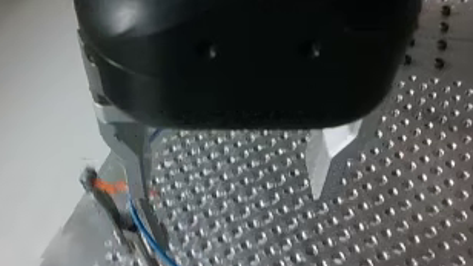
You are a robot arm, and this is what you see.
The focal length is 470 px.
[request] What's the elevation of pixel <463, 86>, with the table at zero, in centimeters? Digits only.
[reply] 0.0
